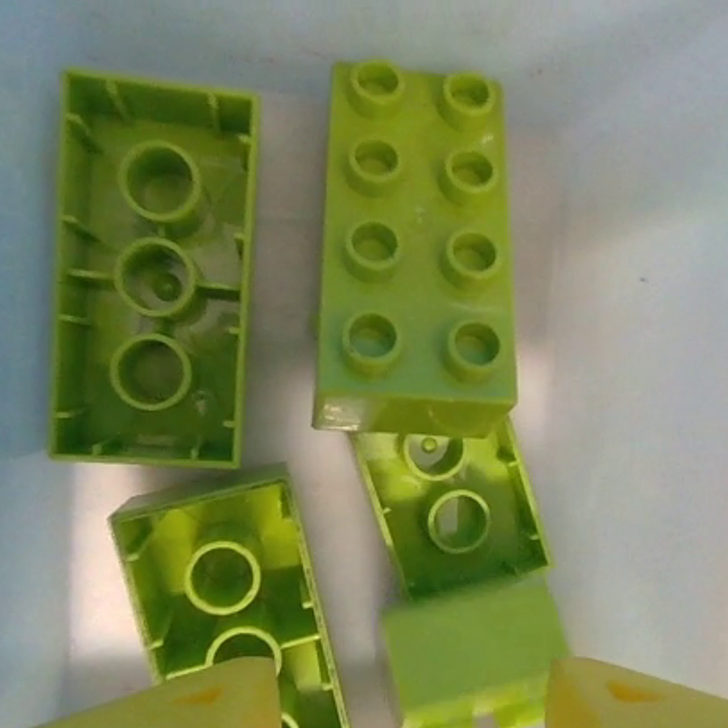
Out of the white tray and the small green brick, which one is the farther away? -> the small green brick
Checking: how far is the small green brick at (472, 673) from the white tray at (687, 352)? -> approximately 0.065 metres
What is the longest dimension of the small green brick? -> approximately 0.032 metres
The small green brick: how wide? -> approximately 0.023 metres
